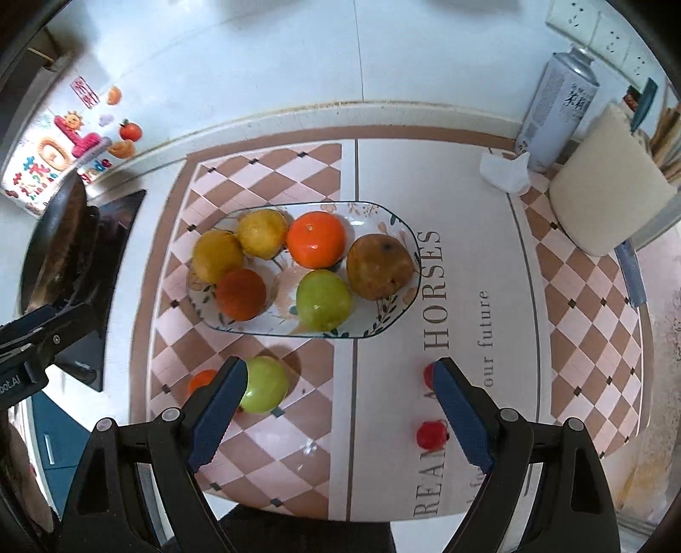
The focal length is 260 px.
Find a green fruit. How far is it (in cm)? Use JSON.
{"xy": [324, 304], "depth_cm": 23.7}
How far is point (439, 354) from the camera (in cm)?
26.3
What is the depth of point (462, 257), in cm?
29.2
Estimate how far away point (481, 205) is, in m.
0.311
